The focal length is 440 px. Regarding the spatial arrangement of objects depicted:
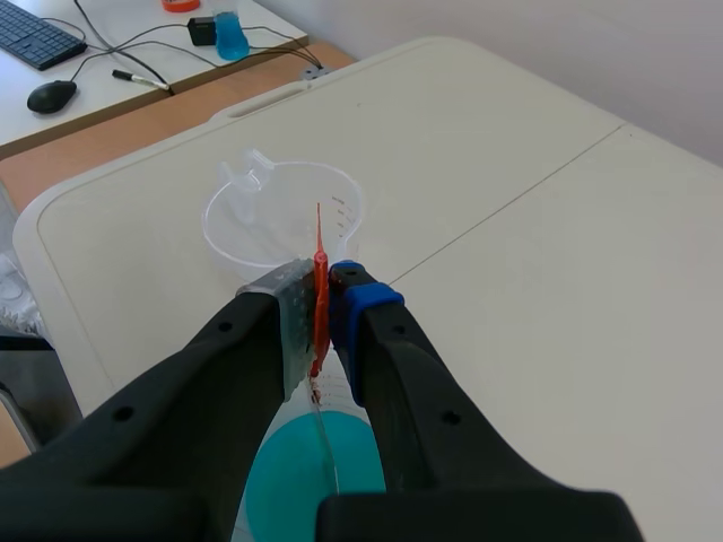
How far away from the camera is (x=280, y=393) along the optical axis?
10.5 cm

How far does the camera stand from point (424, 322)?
31.5cm

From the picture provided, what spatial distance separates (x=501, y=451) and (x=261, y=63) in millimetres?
1067

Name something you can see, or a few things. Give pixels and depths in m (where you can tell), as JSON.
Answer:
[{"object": "clear empty beaker", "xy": [280, 221]}, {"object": "keyboard", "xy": [34, 34], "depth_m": 1.002}, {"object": "handle", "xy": [322, 296], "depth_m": 0.123}, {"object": "blue solution", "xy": [306, 482], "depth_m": 0.229}]

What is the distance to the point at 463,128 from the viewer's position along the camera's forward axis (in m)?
0.46

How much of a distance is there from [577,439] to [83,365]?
12.63 inches

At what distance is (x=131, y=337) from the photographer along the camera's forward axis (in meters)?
0.30

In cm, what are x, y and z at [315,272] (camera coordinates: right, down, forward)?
(-1.4, 0.1, 12.4)

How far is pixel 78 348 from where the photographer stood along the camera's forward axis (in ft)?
0.98

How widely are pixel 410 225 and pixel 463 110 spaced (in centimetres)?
18.3

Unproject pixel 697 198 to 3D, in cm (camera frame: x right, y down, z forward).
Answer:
(29.7, -6.4, 39.2)

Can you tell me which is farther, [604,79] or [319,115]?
[604,79]

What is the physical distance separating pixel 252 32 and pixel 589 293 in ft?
3.38

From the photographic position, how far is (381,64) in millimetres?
530

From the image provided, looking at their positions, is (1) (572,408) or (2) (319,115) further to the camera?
(2) (319,115)

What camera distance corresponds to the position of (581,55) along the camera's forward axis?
0.60 metres

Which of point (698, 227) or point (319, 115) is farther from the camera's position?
point (319, 115)

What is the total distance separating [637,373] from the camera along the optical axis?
0.29 m
